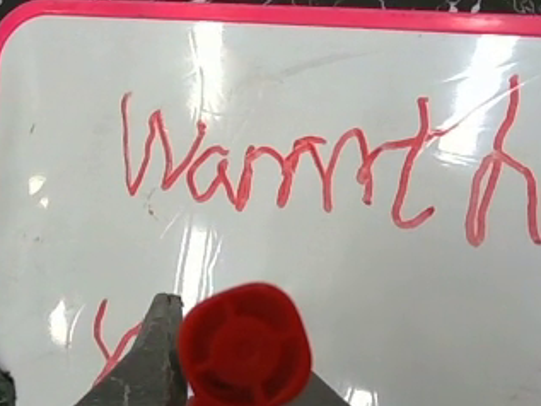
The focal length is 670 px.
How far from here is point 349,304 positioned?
0.209 m

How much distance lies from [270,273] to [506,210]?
7.3 cm

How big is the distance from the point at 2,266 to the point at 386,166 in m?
0.143

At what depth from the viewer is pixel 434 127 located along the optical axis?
0.667 ft

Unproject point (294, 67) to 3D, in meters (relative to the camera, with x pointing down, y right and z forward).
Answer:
(-0.043, 0.007, 0.214)

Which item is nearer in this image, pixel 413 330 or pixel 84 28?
pixel 413 330

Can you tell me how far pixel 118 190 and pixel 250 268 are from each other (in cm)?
5.4

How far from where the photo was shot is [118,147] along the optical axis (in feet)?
0.751

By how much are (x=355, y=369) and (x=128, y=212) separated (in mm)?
92

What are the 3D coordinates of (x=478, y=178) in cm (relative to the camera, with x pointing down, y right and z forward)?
(-0.7, 6.1, 20.0)

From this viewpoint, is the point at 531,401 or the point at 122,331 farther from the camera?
the point at 122,331

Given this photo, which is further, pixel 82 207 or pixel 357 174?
pixel 82 207

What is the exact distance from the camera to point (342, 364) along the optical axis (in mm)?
210

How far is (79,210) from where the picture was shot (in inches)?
9.17

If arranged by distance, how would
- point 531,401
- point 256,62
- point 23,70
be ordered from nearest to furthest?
point 531,401
point 256,62
point 23,70

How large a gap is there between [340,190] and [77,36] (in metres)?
0.106

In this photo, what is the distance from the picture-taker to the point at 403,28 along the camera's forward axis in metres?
0.205

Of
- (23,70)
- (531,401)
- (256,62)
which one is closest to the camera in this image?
(531,401)

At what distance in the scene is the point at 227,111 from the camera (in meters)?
0.219

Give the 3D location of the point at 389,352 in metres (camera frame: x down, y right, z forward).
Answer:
(0.046, 0.036, 0.206)

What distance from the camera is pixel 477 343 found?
20.0 cm

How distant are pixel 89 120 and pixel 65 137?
0.011 meters

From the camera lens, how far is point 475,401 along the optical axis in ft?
0.656
